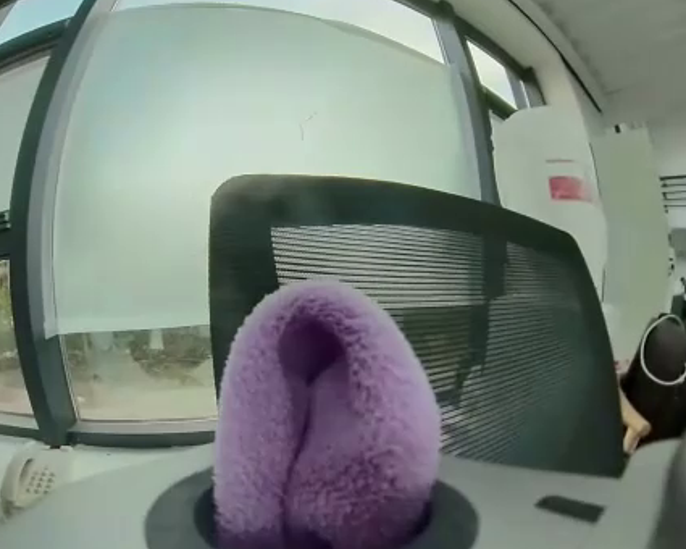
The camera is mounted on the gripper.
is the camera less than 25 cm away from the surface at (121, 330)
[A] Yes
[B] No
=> [B] No
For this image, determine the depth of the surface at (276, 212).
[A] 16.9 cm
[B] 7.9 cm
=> [A] 16.9 cm
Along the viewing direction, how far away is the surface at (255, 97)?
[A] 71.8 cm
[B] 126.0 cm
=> [A] 71.8 cm
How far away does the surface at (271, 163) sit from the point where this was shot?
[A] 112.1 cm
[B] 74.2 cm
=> [B] 74.2 cm
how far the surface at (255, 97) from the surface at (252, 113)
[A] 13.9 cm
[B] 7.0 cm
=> [B] 7.0 cm
